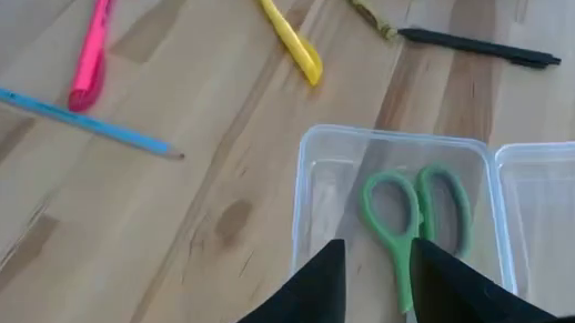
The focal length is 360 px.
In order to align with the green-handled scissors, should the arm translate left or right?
Right.
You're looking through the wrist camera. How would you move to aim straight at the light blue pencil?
Left 160 mm; up 6 mm.
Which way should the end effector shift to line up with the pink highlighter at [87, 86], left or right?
Left.
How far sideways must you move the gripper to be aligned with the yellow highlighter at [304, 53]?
Left 40 mm.
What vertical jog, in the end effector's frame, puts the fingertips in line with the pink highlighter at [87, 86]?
Up 39 mm.
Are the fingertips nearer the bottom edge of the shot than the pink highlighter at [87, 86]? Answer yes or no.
Yes.
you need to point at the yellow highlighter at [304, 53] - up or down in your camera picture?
Up.
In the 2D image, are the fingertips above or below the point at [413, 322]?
Above.
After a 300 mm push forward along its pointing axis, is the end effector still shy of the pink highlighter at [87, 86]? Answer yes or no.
No.
